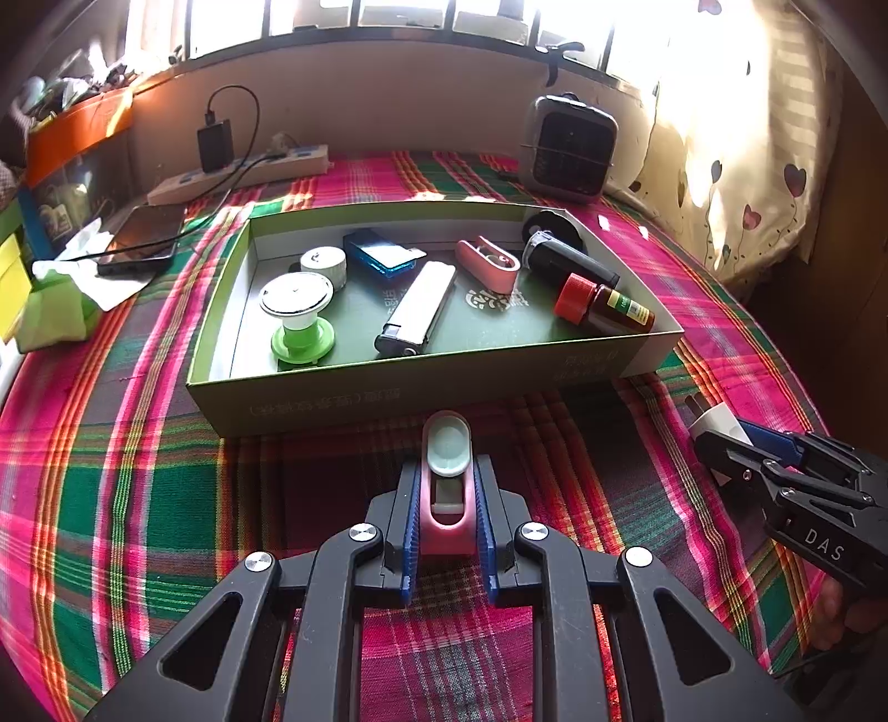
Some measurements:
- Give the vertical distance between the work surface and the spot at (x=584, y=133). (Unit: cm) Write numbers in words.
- ten centimetres
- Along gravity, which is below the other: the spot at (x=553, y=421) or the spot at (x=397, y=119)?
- the spot at (x=553, y=421)
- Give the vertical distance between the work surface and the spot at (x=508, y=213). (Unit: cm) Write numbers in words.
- three centimetres
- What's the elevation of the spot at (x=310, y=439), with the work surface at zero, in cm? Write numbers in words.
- zero centimetres
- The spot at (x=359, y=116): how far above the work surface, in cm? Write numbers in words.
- six centimetres
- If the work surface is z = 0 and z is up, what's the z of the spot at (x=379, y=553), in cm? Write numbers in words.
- four centimetres
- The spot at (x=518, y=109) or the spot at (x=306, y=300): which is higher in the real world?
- the spot at (x=518, y=109)
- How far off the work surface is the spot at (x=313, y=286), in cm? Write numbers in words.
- three centimetres
